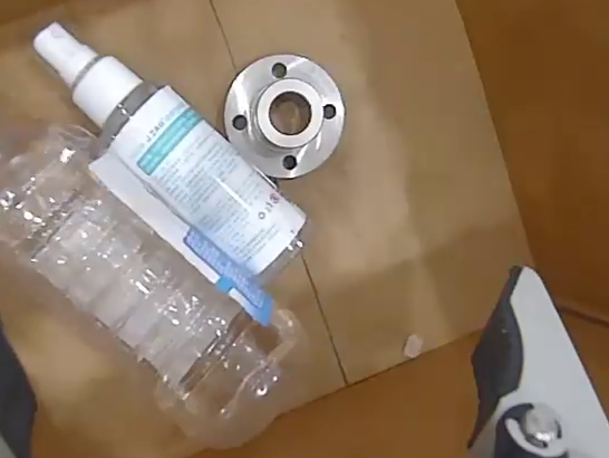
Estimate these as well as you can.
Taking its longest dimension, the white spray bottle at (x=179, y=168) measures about 14 centimetres.
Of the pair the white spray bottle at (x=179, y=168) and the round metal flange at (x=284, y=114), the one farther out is the round metal flange.
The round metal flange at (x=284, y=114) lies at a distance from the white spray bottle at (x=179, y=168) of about 6 centimetres.
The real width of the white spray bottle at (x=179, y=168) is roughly 4 centimetres.
